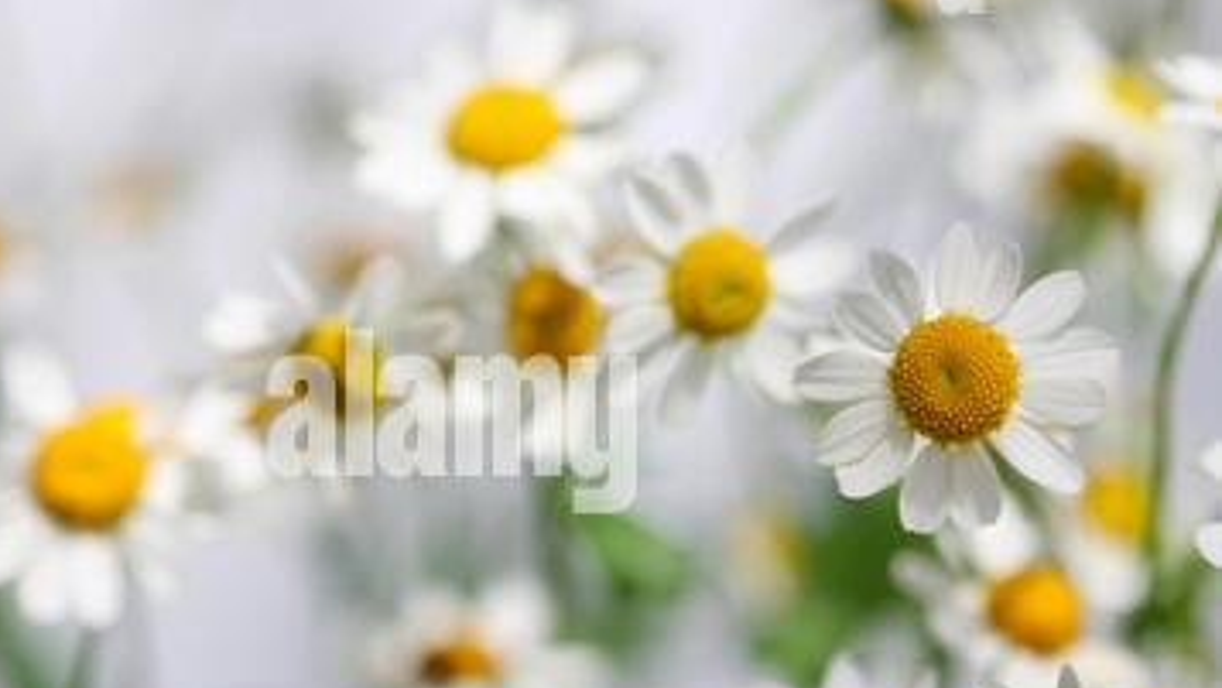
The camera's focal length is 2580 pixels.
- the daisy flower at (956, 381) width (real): 2.2 cm
